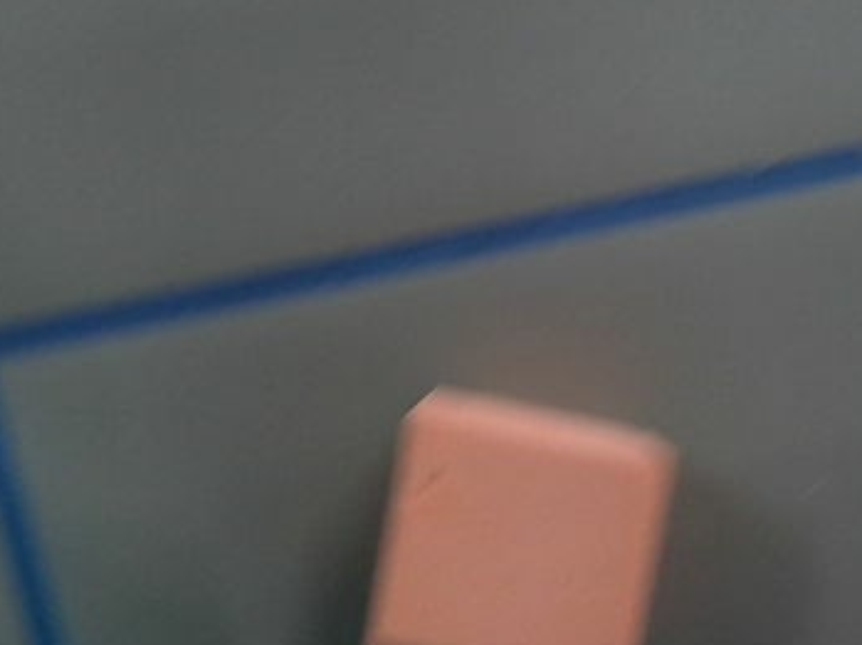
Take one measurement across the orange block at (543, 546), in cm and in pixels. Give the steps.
Real size ≈ 6.6 cm
Edges: (387, 520), (655, 566)
Apparent size = √((655 − 387)² + (566 − 520)²) = 272 px
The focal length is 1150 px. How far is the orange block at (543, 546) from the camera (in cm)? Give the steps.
Distance from the camera = focal length × real size / apparent size = 1150 × 6.6 / 272 = 27.9 cm
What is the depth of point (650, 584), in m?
0.34
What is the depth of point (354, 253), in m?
0.33
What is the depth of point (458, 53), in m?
0.33
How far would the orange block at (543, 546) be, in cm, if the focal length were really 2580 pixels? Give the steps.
Distance from the camera = focal length × real size / apparent size = 2580 × 6.6 / 272 = 62.6 cm
